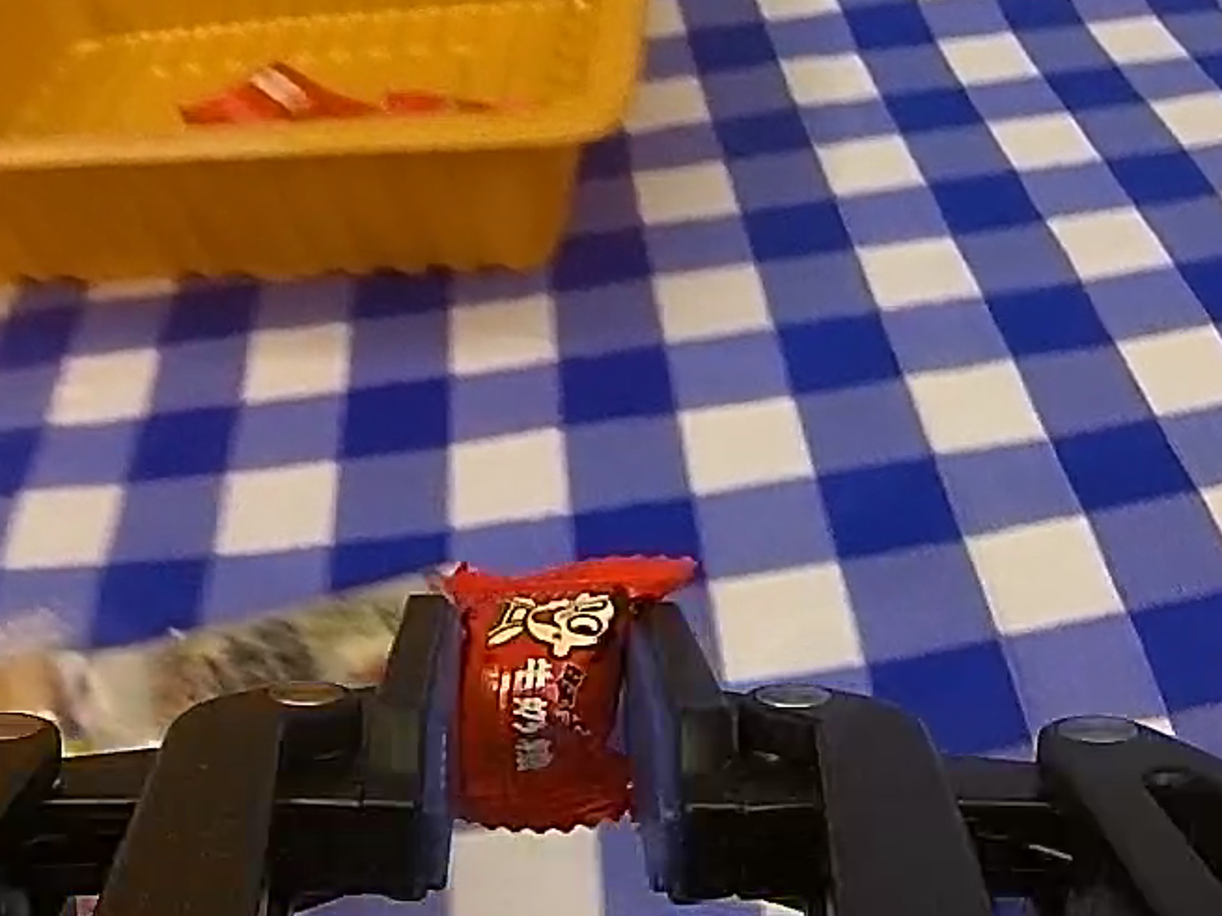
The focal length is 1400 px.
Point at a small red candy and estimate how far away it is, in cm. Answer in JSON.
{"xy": [540, 719], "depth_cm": 12.8}
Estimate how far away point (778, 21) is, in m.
0.485
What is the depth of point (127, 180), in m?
0.366
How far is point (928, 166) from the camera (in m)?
0.404
